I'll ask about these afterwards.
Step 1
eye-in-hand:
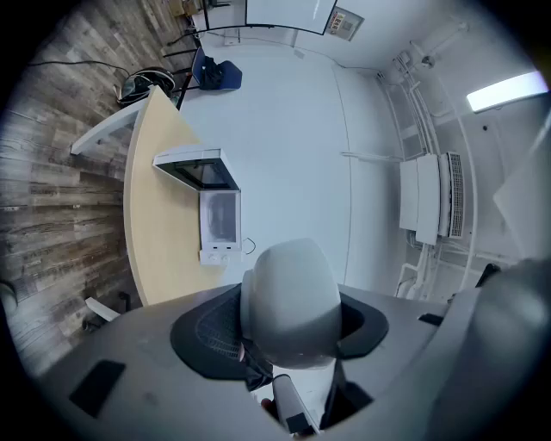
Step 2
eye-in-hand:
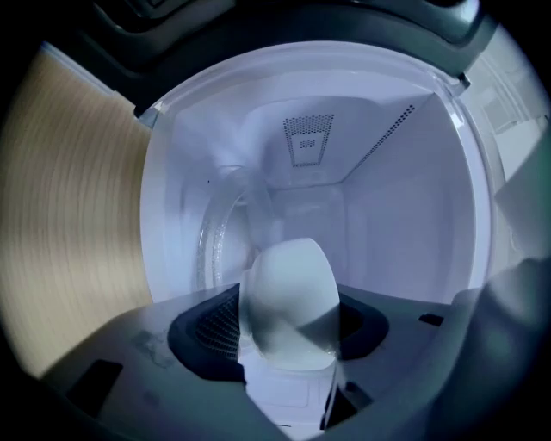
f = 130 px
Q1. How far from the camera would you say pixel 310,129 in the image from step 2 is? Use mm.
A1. 131

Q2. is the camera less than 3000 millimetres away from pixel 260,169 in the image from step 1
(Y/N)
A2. Y.

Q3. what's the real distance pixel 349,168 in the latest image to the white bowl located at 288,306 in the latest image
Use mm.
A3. 250

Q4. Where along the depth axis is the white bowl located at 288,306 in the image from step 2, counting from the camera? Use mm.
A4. 63

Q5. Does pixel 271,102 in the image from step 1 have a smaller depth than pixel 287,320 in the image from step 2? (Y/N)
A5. N.

